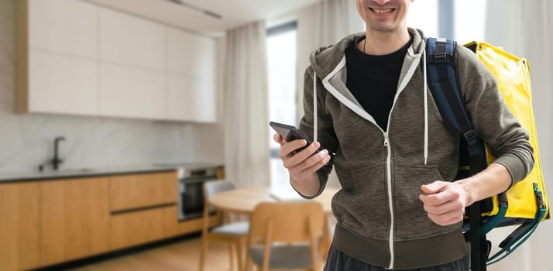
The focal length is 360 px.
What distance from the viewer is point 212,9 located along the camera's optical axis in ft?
12.4

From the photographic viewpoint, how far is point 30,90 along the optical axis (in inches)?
123

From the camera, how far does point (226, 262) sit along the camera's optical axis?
340 cm

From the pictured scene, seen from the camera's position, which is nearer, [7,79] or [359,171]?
[359,171]

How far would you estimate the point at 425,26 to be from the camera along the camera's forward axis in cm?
298

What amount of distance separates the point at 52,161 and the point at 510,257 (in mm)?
4030

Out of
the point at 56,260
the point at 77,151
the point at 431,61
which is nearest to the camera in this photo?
the point at 431,61

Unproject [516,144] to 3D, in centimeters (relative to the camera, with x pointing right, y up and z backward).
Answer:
(47, -2, -69)

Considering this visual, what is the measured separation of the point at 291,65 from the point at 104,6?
2.08 metres

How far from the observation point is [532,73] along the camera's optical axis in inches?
90.0

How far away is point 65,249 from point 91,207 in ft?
1.32

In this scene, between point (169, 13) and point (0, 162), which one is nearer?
point (0, 162)

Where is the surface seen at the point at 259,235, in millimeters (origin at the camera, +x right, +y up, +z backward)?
(-94, -564, -2004)

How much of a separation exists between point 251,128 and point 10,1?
2.68m

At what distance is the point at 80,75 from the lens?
3459 mm

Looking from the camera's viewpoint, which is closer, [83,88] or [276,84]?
[83,88]

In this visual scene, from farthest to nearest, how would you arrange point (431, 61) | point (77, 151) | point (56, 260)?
1. point (77, 151)
2. point (56, 260)
3. point (431, 61)

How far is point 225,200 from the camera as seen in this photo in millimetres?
2418

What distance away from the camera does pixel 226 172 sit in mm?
4508

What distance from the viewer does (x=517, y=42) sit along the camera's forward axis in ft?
7.72

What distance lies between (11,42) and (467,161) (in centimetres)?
403

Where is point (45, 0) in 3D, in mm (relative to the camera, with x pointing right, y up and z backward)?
(-2081, 1216, -3205)

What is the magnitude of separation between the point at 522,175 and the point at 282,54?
380 cm
